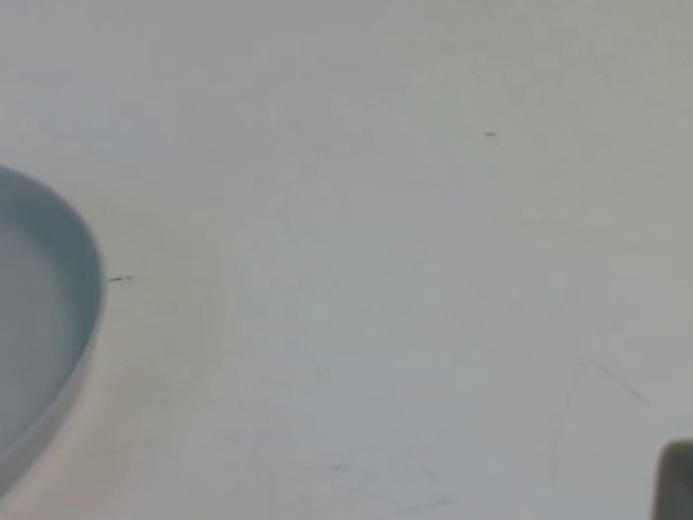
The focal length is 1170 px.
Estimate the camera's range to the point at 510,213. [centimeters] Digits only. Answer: 38.1
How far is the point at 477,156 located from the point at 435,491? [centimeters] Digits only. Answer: 15.2
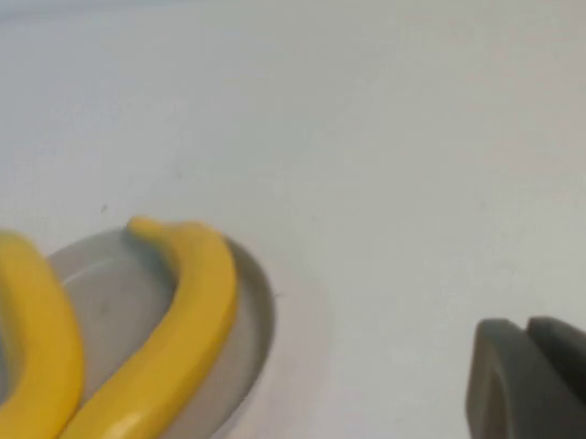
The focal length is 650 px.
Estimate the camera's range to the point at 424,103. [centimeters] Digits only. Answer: 52.4
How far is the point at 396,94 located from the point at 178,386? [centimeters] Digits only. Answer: 33.1
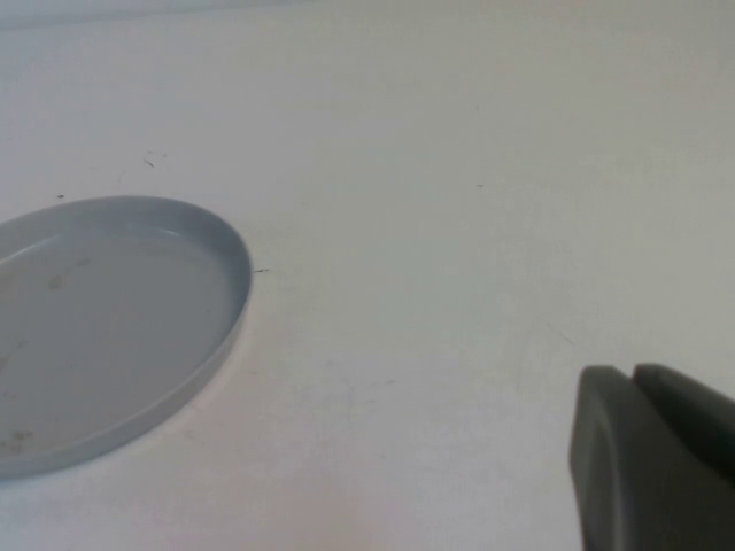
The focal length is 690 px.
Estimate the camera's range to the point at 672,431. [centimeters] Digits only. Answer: 9.1
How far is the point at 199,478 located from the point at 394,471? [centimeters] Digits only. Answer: 7.4
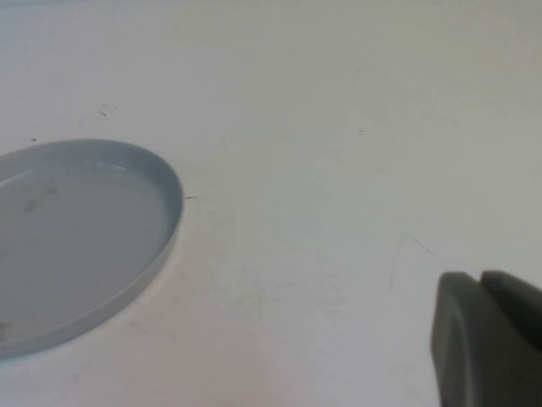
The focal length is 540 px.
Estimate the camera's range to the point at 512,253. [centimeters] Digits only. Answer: 30.9
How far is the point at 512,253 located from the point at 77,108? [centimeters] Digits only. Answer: 35.2
